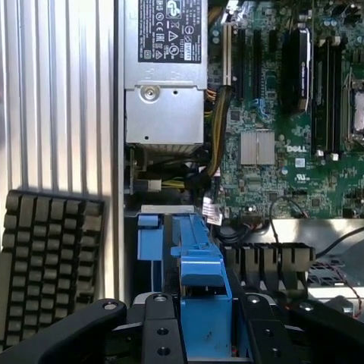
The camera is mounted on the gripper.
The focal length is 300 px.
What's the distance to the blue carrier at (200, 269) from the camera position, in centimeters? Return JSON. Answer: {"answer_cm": 12}
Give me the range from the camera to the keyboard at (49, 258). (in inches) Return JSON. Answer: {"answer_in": 15}
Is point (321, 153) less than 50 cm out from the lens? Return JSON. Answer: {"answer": true}
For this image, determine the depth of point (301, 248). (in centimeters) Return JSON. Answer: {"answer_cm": 33}
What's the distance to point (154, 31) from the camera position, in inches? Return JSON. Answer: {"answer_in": 9}
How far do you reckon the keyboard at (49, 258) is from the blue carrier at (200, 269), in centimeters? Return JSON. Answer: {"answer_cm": 31}
